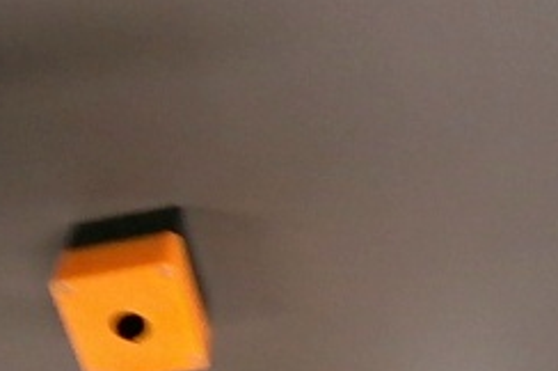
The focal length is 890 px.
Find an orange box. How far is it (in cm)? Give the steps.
Pixel: (124, 282)
Endpoints: (60, 313), (197, 286)
Span in the image = √((197 - 60)² + (313 - 286)²) = 140 px
Physical span ≈ 8.1 cm
Depth = focal length · physical span / span in the image = 890 · 8.1 / 140 = 51.5 cm
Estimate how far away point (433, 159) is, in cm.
53.5
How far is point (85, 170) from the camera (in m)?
0.541
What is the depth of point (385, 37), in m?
0.501
